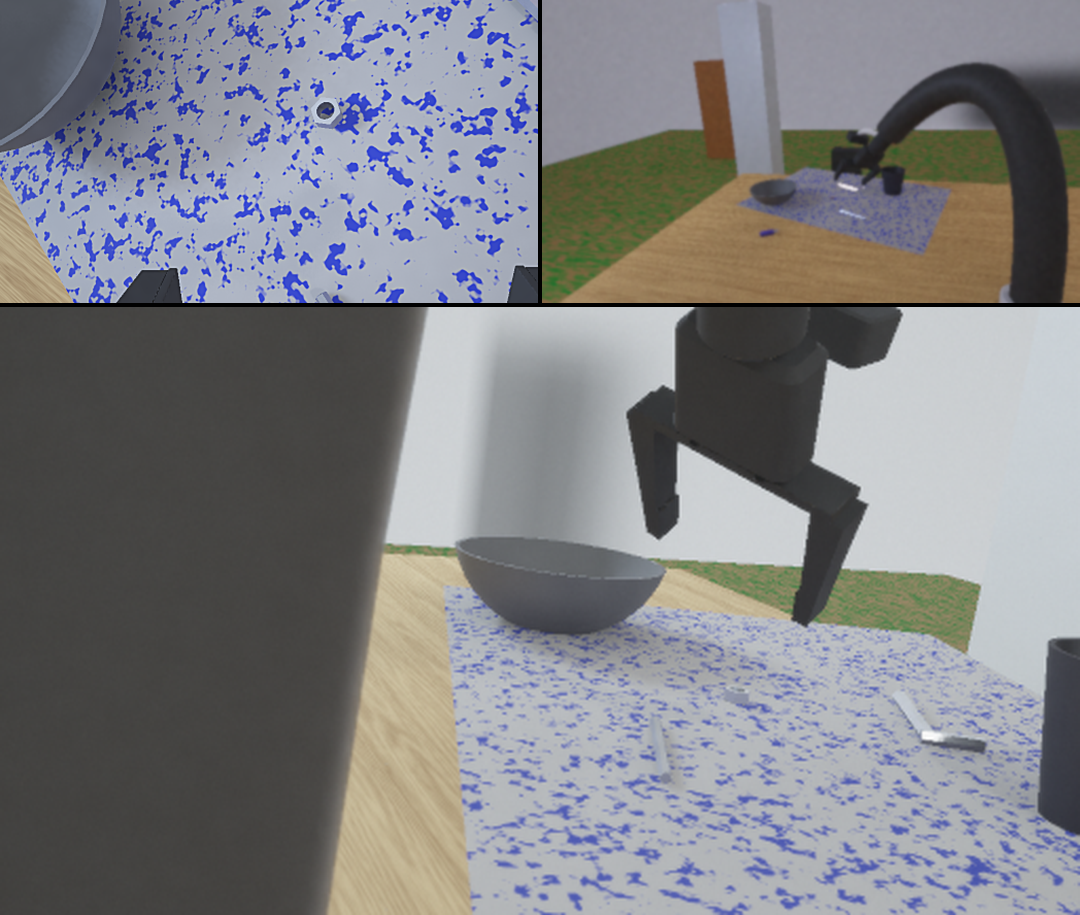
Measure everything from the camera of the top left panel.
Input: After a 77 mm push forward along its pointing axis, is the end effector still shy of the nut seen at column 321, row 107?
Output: Yes
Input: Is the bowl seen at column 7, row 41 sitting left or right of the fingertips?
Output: Left
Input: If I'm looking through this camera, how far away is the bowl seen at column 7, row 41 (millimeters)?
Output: 284 mm
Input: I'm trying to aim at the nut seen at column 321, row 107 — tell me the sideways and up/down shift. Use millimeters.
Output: 1 mm left, 13 mm up
